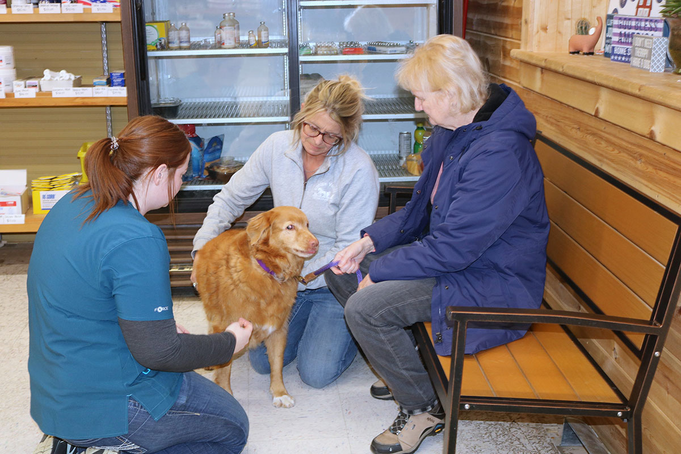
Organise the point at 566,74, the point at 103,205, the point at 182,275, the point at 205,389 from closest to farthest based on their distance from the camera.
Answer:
the point at 103,205
the point at 205,389
the point at 566,74
the point at 182,275

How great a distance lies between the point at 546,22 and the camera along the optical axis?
304 cm

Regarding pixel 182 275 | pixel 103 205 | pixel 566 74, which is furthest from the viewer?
pixel 182 275

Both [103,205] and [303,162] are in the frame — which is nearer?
[103,205]

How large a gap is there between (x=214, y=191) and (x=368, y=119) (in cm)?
118

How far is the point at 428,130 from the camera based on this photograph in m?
4.32

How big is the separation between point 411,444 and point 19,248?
3.63 meters

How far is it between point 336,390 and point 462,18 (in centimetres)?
227

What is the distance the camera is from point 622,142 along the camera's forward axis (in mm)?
2234

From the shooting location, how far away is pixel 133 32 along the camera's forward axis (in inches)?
140

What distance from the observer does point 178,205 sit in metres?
4.07

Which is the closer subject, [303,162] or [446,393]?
[446,393]

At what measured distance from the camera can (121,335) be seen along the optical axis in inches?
72.5

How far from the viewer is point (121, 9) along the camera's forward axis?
139 inches

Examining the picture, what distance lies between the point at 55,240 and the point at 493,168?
1.42m

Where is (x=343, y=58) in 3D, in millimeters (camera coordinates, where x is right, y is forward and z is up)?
(20, 3967, 1097)

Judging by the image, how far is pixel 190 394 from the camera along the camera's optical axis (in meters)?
2.04

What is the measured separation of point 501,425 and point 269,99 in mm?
2591

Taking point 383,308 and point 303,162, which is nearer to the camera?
point 383,308

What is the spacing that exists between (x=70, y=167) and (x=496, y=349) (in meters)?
3.67

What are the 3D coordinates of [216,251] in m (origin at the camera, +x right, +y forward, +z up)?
(-0.57, 2.80, -0.11)

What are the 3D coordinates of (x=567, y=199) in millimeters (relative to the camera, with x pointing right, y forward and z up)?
(953, 2557, 116)

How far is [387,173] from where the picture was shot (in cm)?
423
